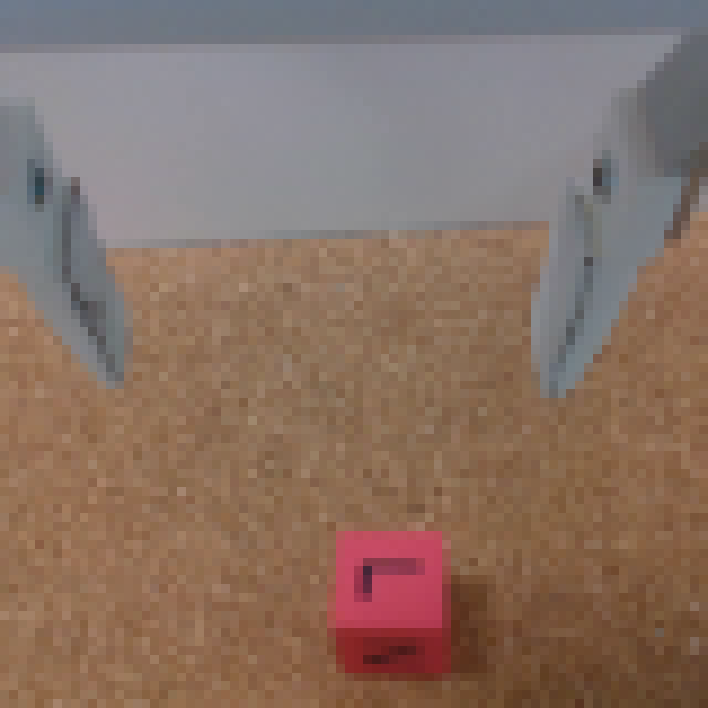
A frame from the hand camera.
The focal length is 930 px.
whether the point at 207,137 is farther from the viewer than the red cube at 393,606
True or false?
True
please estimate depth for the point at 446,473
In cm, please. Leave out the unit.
37
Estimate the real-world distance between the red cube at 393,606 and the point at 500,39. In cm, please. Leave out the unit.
29
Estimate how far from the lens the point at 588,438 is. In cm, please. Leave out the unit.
38
